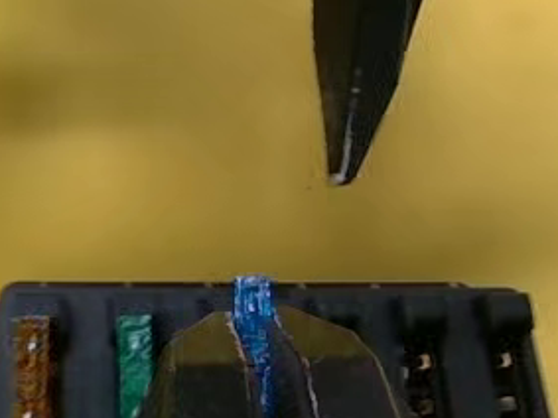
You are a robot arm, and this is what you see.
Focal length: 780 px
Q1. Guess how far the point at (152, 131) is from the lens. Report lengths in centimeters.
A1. 16.1 cm

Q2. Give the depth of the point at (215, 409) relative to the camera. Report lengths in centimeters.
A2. 6.9 cm

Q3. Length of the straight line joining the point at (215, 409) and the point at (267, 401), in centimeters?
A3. 1.3 cm

